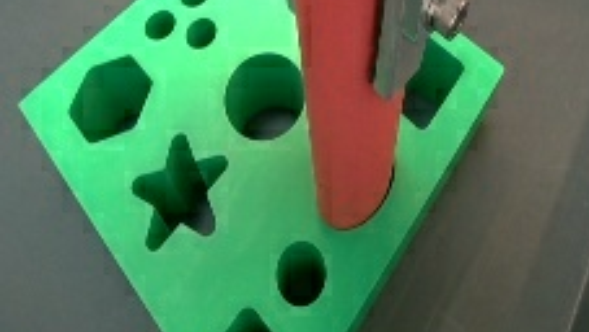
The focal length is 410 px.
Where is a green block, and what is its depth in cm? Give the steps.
Location: (156, 125)
Edge pixels: (87, 47), (389, 266)
Span in pixels = √((389 − 87)² + (266 − 47)²) = 373 px
Physical span ≈ 23.1 cm
Depth = focal length × physical span ÷ span in pixels = 410 × 23.1 ÷ 373 = 25.4 cm
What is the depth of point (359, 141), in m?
0.17
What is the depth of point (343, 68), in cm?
14.5
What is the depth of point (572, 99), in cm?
31.9
